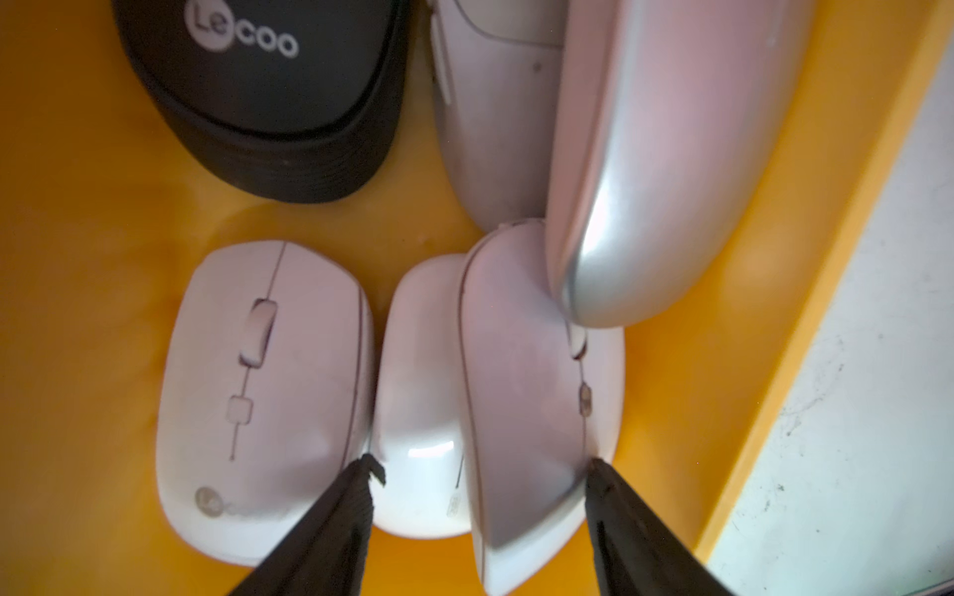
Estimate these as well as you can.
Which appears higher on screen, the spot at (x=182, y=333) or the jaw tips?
In the picture, the spot at (x=182, y=333) appears higher than the jaw tips.
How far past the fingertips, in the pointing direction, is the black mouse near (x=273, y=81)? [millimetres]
Approximately 23 millimetres.
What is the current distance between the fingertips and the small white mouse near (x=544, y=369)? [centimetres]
Distance is 3.9 centimetres.
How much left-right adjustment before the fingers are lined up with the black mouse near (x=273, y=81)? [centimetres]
Just about 4.5 centimetres left.
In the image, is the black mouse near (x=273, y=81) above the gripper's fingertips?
Yes.
